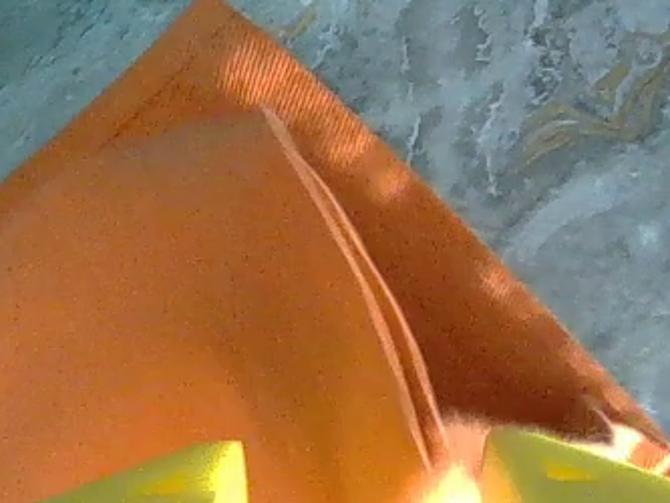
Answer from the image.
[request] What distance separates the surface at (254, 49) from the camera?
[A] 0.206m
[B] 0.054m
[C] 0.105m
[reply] [A]
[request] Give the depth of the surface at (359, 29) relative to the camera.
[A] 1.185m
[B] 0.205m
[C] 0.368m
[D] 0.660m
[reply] [B]
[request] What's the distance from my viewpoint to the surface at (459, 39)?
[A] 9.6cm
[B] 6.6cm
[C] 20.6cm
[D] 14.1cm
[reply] [C]
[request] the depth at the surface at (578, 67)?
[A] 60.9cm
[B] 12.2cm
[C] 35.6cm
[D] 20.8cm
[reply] [D]
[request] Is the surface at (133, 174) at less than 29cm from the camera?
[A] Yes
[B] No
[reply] [A]
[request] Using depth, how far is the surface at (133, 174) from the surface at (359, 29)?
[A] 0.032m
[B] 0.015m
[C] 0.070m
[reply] [C]
